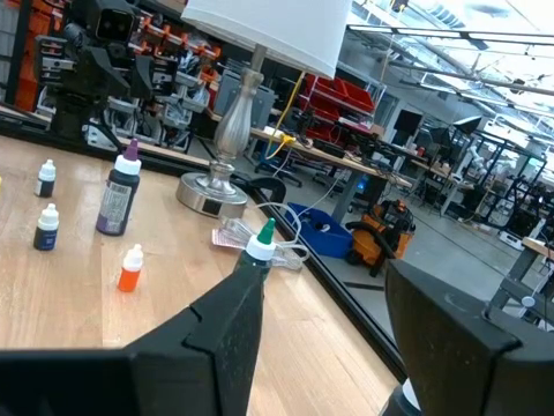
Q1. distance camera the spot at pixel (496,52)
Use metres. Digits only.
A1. 4.46

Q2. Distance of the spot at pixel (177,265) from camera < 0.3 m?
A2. No.

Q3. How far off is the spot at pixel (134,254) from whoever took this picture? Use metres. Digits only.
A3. 0.37

